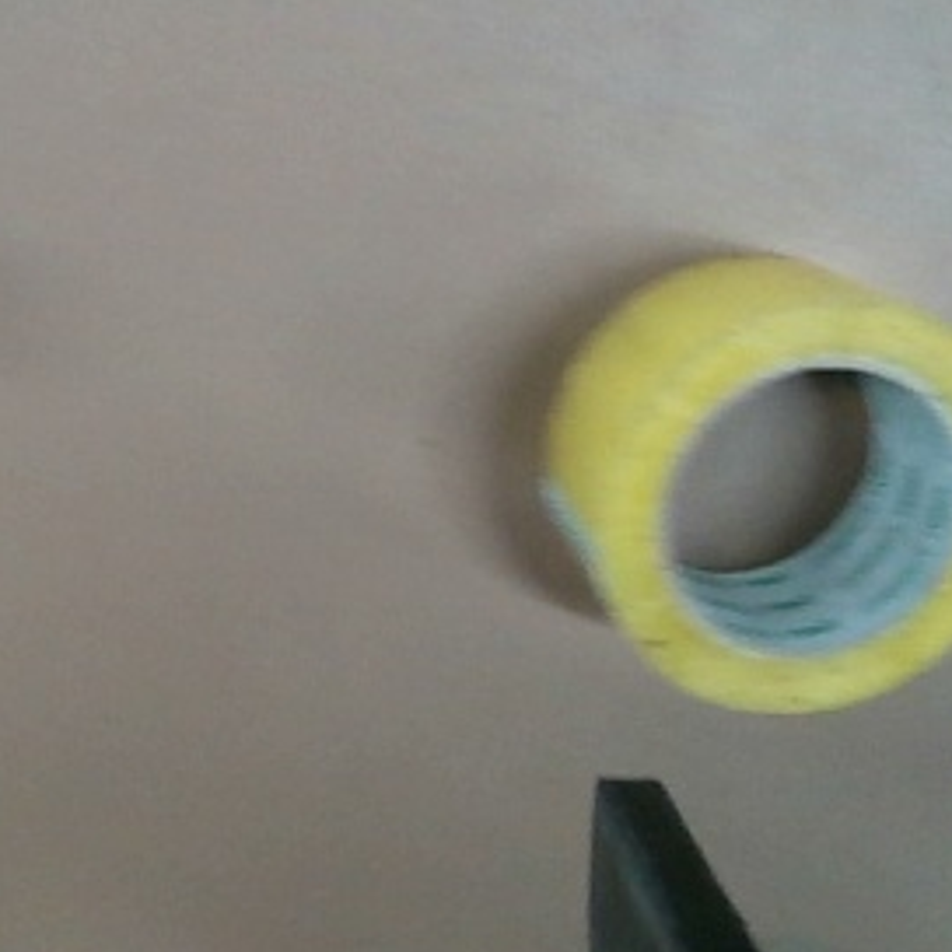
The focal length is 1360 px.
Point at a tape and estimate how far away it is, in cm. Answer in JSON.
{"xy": [817, 628], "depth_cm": 34.8}
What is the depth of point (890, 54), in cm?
35.0
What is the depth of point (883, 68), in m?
0.351
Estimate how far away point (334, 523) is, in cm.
37.5
